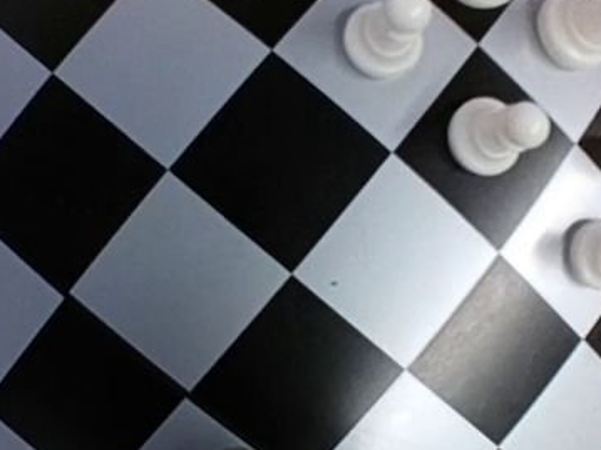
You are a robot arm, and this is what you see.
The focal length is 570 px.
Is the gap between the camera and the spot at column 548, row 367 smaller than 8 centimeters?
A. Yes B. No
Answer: B
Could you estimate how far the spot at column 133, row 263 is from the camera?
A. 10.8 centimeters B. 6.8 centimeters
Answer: A
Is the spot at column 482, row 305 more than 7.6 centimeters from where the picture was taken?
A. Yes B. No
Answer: A
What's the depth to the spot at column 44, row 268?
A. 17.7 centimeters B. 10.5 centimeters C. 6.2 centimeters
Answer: B
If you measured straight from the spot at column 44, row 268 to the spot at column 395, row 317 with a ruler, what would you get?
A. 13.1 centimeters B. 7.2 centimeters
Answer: B
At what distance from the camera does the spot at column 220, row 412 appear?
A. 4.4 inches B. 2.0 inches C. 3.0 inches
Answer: A
